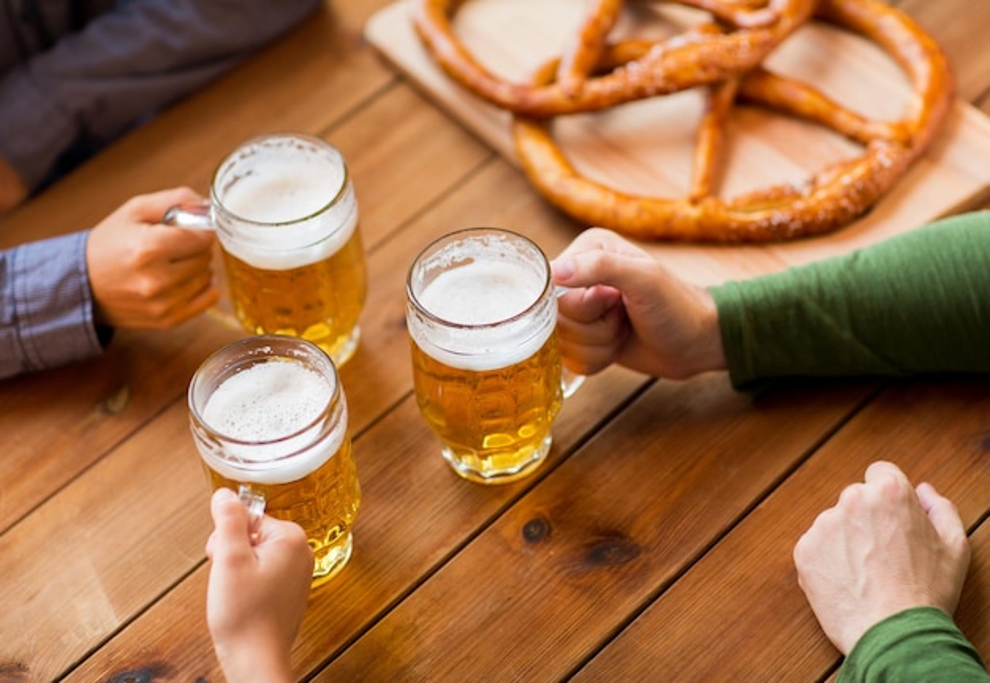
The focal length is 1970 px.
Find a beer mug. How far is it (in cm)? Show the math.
Pixel: (486, 351)
Endpoints: (473, 228), (502, 481)
Size in pixels = sqrt((502 - 473)^2 + (481 - 228)^2) = 255 px
Real size ≈ 14.5 cm
Distance = focal length * real size / size in pixels = 1970 * 14.5 / 255 = 112.0 cm
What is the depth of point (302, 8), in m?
1.50
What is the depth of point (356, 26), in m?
1.51
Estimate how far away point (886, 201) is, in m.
1.32
